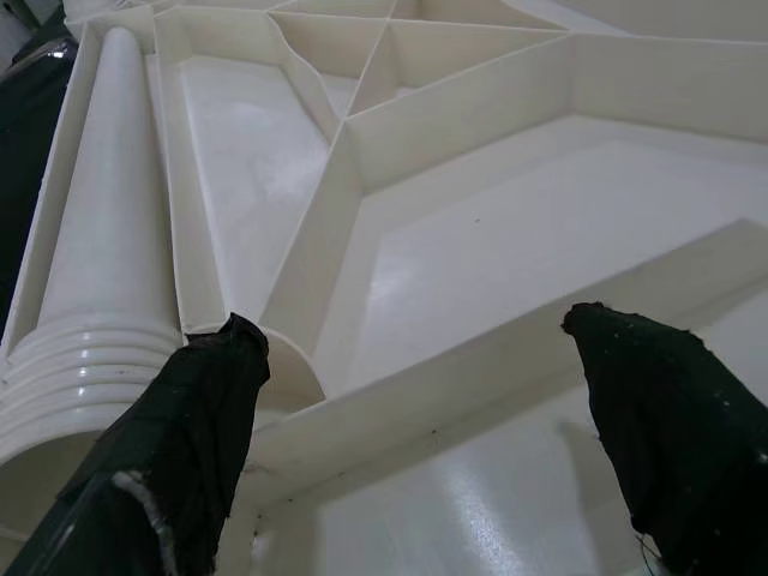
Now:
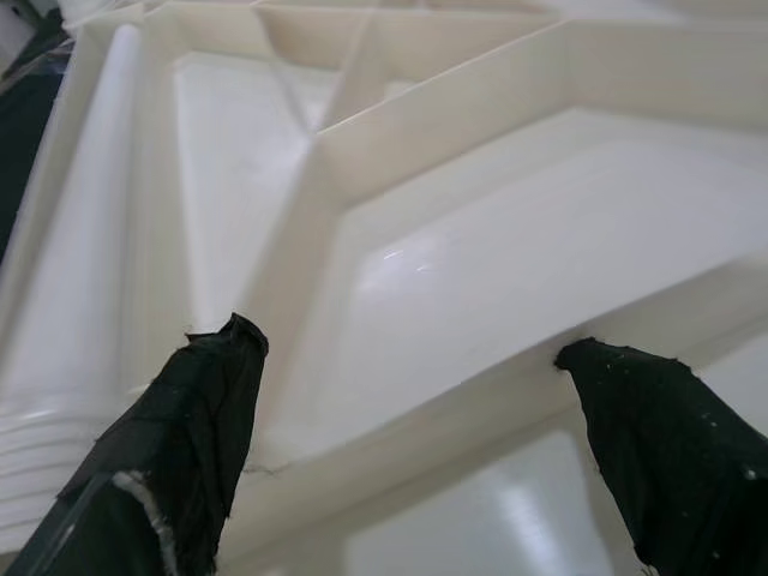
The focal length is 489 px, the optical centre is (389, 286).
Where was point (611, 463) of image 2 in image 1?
on the gripper
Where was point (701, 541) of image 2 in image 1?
on the gripper
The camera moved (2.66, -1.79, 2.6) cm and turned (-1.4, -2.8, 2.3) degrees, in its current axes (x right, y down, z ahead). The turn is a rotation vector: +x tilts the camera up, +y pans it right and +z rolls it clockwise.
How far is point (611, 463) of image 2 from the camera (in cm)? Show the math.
Match in image 1: it moves with the camera, so can't triangulate
Estimated depth ≈ 8.4 cm
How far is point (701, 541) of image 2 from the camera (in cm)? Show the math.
Match in image 1: it moves with the camera, so can't triangulate
Estimated depth ≈ 6.3 cm
